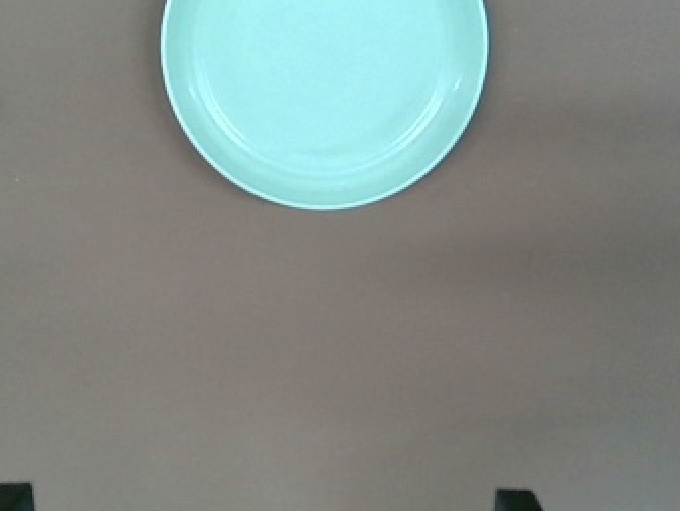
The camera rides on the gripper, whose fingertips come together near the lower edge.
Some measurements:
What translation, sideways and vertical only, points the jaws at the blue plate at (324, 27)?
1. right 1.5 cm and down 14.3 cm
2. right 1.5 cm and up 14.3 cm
2.
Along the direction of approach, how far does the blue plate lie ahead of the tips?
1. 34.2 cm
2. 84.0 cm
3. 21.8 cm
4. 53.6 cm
1.
